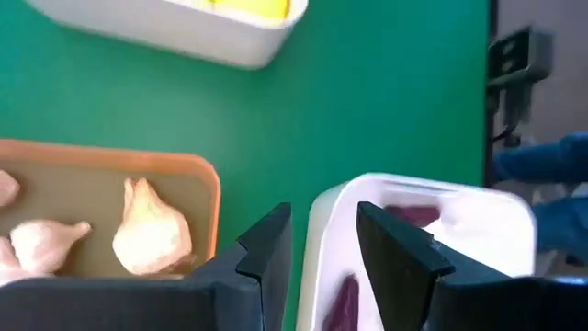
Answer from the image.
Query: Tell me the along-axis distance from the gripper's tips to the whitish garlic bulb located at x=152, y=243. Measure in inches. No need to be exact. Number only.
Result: 2
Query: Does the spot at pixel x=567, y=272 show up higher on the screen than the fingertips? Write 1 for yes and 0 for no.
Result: 0
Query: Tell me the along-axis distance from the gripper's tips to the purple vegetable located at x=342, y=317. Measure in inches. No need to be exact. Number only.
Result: 3
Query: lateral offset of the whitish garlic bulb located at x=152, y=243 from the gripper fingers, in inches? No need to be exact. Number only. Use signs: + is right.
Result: -4
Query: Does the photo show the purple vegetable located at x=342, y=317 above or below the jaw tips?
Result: below
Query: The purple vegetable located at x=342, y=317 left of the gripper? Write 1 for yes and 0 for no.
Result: 0
